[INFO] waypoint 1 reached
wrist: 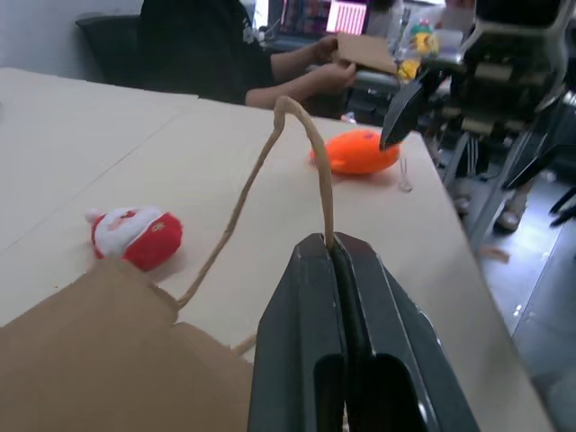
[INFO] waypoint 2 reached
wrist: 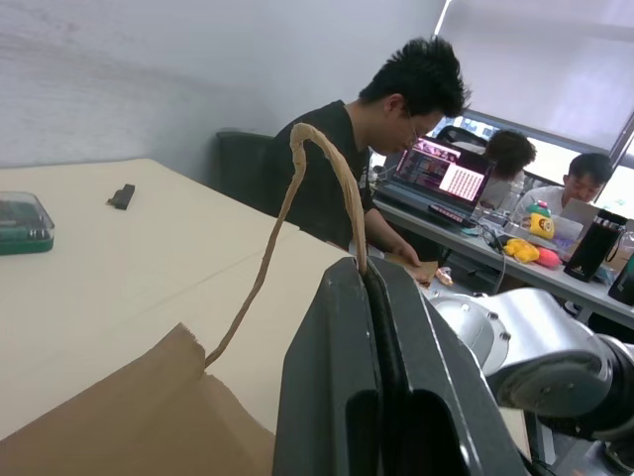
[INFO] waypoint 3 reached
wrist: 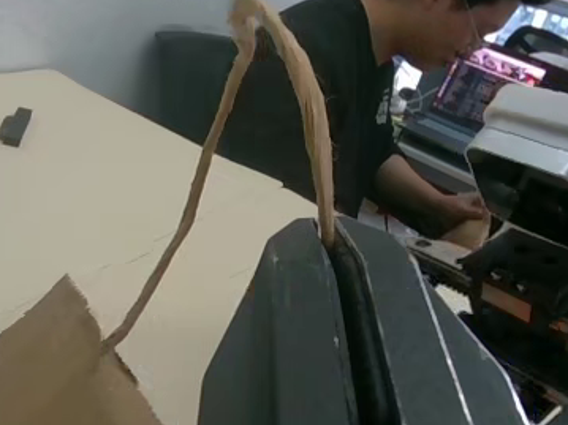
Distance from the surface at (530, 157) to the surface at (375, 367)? 0.151 meters
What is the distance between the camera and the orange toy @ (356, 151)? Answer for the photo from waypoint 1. 0.443 meters
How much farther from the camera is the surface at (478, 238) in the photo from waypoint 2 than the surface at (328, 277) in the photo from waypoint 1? 1.212 meters
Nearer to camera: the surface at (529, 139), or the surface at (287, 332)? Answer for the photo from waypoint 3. the surface at (287, 332)
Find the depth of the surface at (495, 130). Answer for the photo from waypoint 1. 0.217 meters
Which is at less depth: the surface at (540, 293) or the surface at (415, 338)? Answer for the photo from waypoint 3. the surface at (415, 338)
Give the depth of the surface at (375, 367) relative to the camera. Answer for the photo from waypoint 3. 0.065 meters
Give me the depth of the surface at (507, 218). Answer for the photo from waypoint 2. 1.505 meters
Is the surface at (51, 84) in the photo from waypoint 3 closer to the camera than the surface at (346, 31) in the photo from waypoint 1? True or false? true
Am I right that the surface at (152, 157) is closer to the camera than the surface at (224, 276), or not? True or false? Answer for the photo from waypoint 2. false
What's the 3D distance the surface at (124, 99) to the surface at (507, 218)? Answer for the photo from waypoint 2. 1.353 meters
